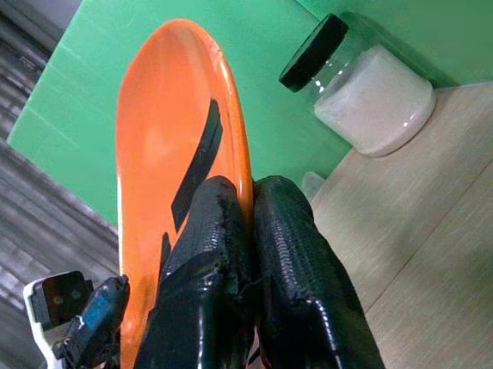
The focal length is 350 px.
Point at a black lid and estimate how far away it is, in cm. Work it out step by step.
Pixel: (323, 40)
Opposite edges: (287, 86), (340, 19)
Size in pixels = sqrt((340 - 287)**2 + (86 - 19)**2) = 85 px
True size ~ 9.5 cm
Distance = focal length * true size / size in pixels = 350 * 9.5 / 85 = 39.1 cm
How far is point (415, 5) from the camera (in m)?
0.323
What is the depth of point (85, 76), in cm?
55.7
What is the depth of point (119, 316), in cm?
22.1
